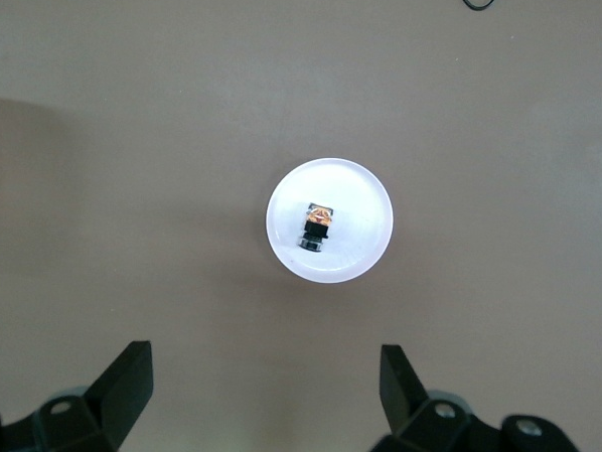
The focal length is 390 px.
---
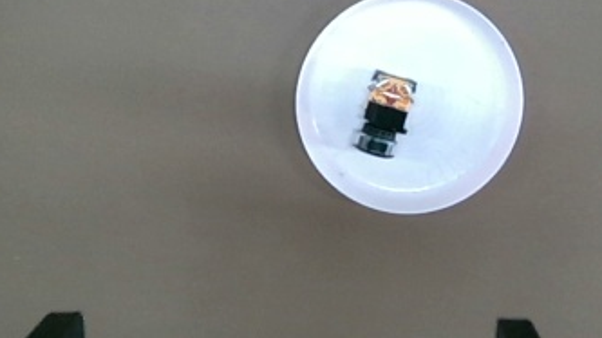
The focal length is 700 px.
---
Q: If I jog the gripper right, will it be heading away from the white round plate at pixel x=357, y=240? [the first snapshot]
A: no
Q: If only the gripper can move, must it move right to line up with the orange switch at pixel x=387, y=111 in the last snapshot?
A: yes
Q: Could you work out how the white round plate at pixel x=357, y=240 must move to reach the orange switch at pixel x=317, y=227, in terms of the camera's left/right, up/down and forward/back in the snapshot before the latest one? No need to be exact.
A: left by 6 cm, up by 2 cm, back by 3 cm
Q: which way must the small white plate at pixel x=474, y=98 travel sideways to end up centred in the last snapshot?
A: left
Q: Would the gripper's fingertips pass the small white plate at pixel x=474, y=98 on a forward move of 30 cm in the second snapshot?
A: no
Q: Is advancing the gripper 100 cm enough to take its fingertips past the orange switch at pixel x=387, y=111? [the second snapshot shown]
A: yes
